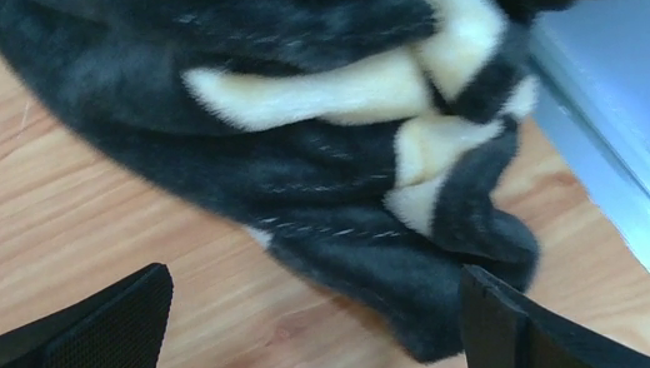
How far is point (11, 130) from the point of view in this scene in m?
0.220

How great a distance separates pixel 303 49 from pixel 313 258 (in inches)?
3.10

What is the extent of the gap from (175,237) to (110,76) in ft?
0.205

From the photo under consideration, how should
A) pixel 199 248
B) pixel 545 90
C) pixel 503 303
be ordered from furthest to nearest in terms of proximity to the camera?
pixel 545 90 → pixel 199 248 → pixel 503 303

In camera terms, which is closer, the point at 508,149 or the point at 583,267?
the point at 508,149

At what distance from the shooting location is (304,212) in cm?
19.9

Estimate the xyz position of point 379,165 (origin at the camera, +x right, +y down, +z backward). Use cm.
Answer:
(1.9, -0.6, -19.0)

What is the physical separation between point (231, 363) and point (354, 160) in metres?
0.084

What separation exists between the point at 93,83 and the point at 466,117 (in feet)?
0.434

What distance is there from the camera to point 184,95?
0.563 ft

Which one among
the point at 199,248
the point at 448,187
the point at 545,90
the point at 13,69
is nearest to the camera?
the point at 448,187

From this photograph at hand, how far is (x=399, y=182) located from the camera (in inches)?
7.59

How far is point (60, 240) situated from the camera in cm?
20.2

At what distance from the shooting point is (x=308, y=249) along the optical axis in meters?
0.198

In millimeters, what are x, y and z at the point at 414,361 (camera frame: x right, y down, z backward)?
(33, 65, -195)

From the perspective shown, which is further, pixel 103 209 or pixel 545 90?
pixel 545 90

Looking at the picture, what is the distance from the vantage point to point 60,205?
0.208m

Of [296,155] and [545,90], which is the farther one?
[545,90]

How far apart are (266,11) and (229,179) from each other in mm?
69

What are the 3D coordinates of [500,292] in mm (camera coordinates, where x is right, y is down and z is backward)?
(40, 24, -119)

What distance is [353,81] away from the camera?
0.172 meters

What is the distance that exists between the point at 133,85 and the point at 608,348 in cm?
15.9

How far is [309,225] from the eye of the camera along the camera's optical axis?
0.654 feet
